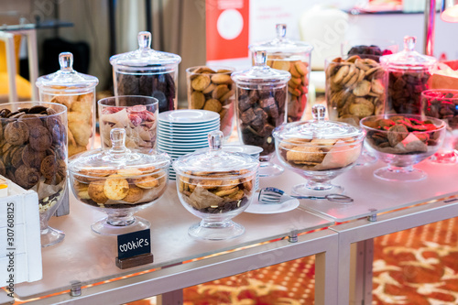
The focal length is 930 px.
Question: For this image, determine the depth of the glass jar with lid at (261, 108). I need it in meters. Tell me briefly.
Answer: 2.58 m or so.

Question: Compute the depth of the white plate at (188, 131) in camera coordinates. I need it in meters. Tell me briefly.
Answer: Roughly 2.50 m.

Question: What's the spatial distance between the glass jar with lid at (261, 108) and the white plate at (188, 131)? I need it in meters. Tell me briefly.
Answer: Approximately 0.22 m.

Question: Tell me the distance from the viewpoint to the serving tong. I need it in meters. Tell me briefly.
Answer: Close to 2.36 m.

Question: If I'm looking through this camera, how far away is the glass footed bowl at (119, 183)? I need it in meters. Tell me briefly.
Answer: 2.06 m, roughly.

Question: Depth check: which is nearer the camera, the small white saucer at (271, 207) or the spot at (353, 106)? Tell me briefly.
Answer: the small white saucer at (271, 207)

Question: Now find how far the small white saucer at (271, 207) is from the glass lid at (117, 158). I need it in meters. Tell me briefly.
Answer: The distance is about 0.41 m.

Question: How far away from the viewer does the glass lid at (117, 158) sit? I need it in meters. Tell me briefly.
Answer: Approximately 2.12 m.

